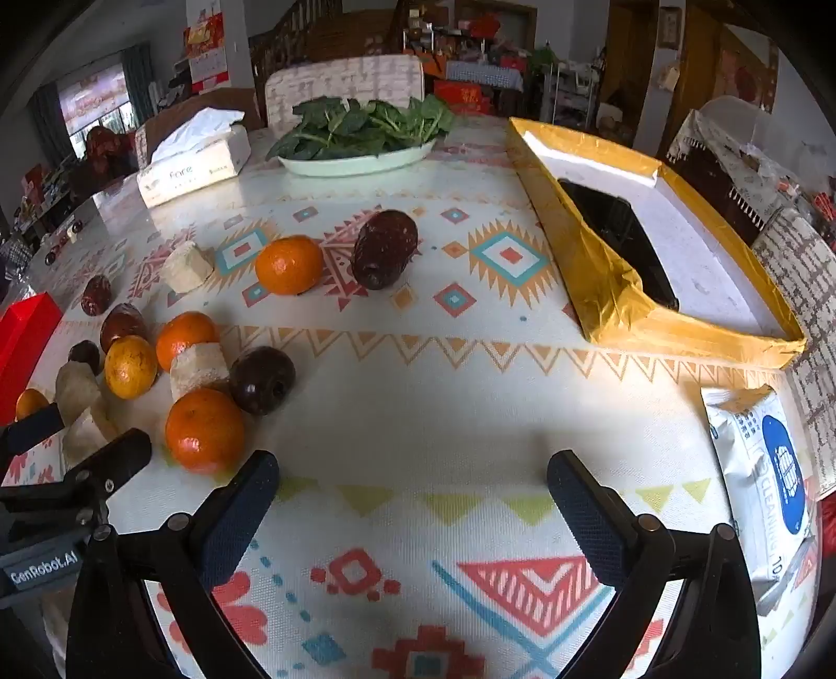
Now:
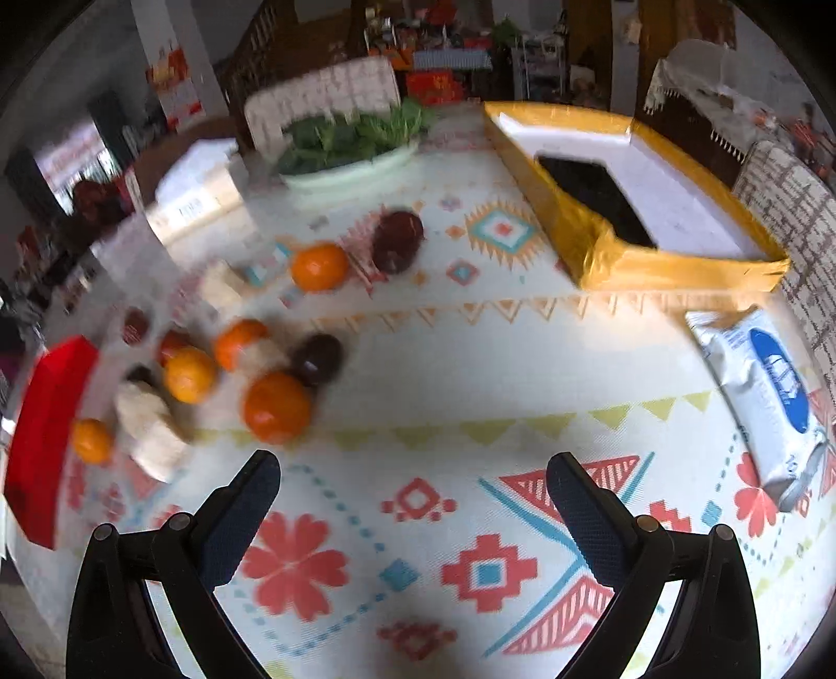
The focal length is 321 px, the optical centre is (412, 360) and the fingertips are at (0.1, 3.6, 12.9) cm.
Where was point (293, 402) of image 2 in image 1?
[226, 429]
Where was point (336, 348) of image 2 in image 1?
[287, 369]
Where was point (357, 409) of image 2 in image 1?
[300, 450]
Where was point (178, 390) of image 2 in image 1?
[115, 384]
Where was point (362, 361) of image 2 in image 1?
[316, 390]
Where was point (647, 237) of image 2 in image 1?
[668, 293]
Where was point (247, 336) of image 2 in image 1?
[191, 335]
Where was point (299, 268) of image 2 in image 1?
[264, 262]
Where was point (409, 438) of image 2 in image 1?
[355, 499]
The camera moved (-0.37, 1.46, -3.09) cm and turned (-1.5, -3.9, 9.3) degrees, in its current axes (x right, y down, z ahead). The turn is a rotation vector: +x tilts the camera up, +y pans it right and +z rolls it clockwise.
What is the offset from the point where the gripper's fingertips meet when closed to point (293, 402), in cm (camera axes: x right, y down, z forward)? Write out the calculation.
Match in image 1: (226, 429)
Lens distortion: too large to triangulate
Depth by eye ≈ 13.7 cm
Right of the camera ≈ -5.4 cm
Down from the camera ≈ 1.9 cm
From the fingertips = (right, down, depth) − fingertips = (-5.4, 1.9, 13.7) − (0.1, 3.6, 12.9) = (-5.5, -1.7, 0.8) cm
Between the fingers? no
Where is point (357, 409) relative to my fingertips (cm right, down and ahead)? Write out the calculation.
Match in image 1: (300, 450)
Lens distortion: too large to triangulate
Depth by eye ≈ 15.4 cm
Right of the camera = (x − centre x) × depth ÷ focal length = (357 − 412) × 15.4 ÷ 321 = -2.6 cm
Down from the camera = (y − centre y) × depth ÷ focal length = (409 − 360) × 15.4 ÷ 321 = 2.4 cm
From the fingertips = (right, down, depth) − fingertips = (-2.6, 2.4, 15.4) − (0.1, 3.6, 12.9) = (-2.7, -1.2, 2.5) cm
Between the fingers? no
